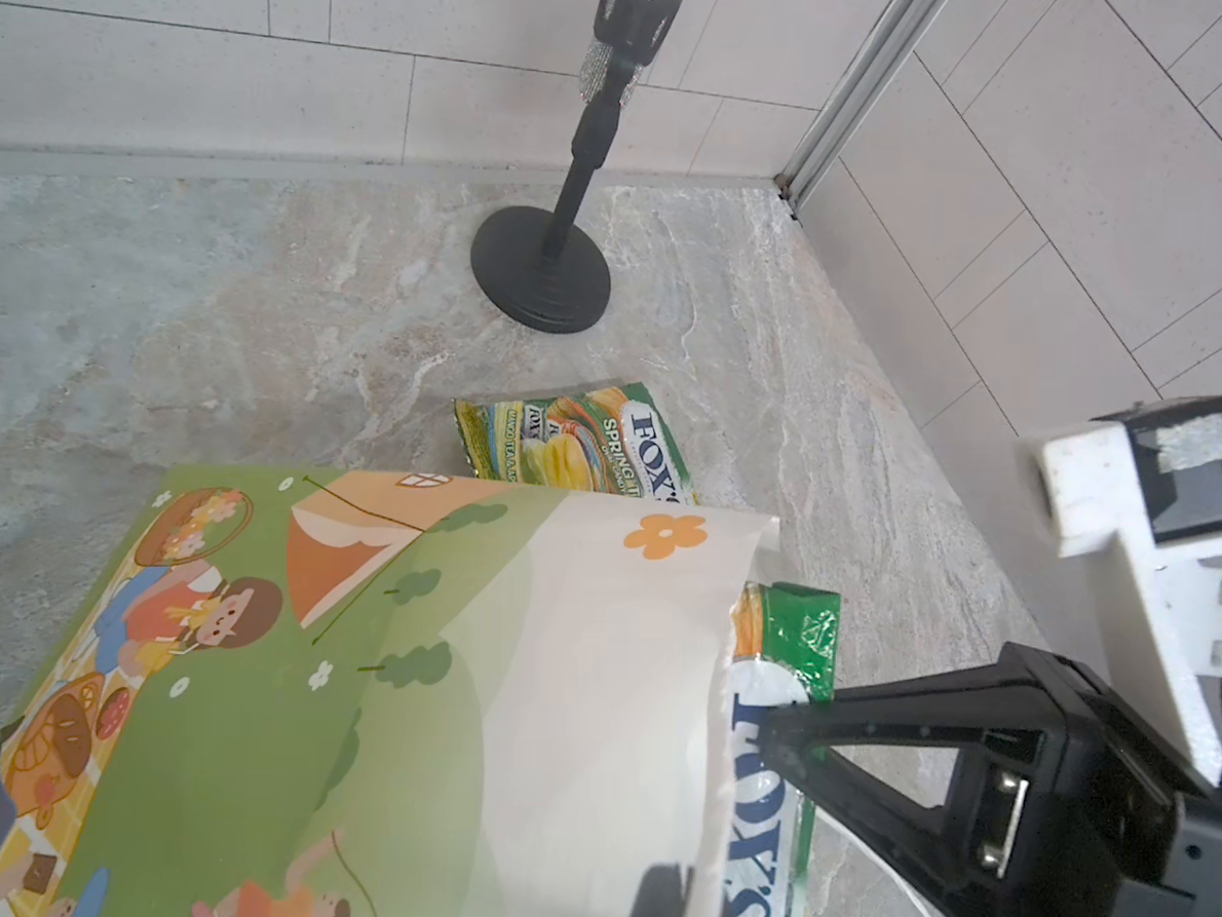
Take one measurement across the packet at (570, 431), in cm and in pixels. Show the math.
True span ≈ 15.7 cm
Edge pixels: (457, 418), (676, 445)
Apparent span = √((676 − 457)² + (445 − 418)²) = 221 px
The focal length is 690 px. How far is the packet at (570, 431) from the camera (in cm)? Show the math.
Distance from the camera = focal length × true span / apparent span = 690 × 15.7 / 221 = 49.0 cm
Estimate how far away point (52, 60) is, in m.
0.401
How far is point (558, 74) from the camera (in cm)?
56.3
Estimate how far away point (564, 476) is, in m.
0.465
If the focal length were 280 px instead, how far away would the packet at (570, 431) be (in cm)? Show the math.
Distance from the camera = focal length × true span / apparent span = 280 × 15.7 / 221 = 19.9 cm
